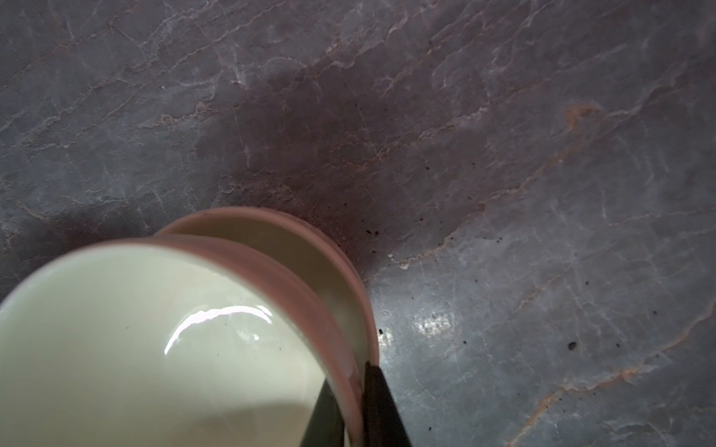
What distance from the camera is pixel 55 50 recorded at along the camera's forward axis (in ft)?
0.53

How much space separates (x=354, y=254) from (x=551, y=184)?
120mm

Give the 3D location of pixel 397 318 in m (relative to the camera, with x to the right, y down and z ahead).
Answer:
(0.024, 0.056, 0.172)

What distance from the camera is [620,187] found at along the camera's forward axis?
0.529 ft

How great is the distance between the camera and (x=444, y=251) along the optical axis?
0.17 meters

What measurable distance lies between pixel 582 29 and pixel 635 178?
8.3cm

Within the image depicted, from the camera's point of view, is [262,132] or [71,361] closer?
[71,361]

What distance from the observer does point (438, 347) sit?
0.17 meters

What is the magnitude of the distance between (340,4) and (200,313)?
171 millimetres

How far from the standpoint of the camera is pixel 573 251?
165 millimetres

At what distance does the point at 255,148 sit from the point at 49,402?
0.13m

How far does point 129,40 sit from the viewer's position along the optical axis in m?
0.16

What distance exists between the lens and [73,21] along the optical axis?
0.16 metres

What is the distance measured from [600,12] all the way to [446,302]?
17.1 cm

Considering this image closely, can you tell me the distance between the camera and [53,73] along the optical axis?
0.16 meters

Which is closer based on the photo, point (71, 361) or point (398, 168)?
point (71, 361)

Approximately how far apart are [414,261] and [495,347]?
7.1 centimetres

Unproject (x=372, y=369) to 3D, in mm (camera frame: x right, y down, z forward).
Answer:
(5, 45, 90)

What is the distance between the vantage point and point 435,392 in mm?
176

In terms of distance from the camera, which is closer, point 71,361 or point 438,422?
point 71,361

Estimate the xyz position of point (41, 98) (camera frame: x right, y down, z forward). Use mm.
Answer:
(-196, -72, 166)
